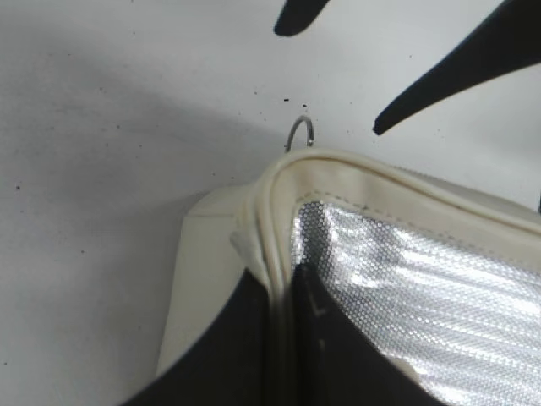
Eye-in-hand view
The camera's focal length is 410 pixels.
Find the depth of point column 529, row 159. about 0.298 metres
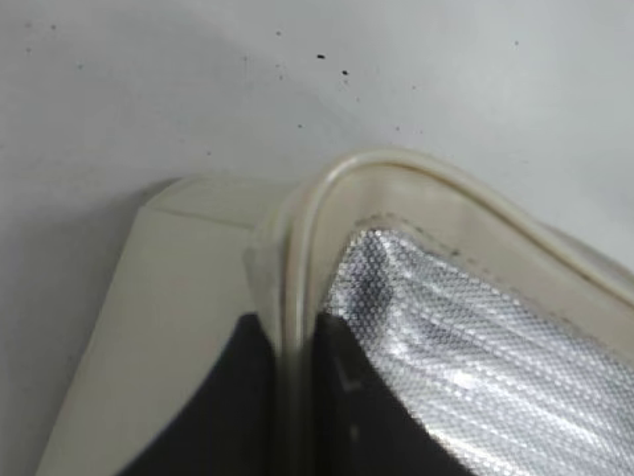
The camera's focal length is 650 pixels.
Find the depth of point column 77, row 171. about 0.220 metres
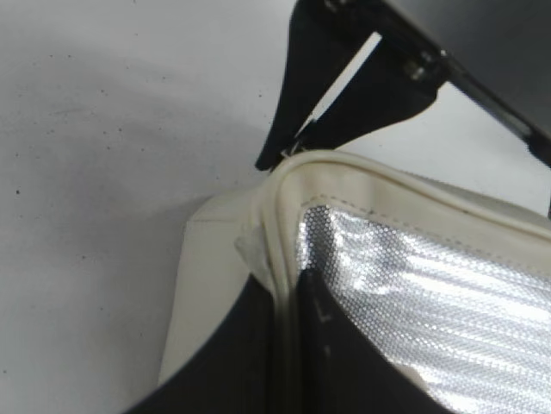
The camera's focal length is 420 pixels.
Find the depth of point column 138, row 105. about 0.228 metres
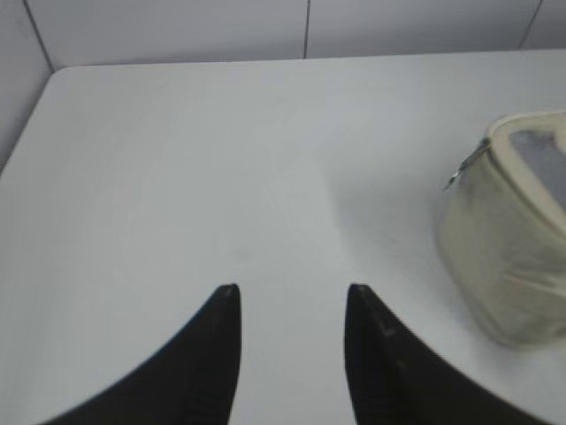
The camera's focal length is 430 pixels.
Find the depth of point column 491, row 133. about 0.362 metres
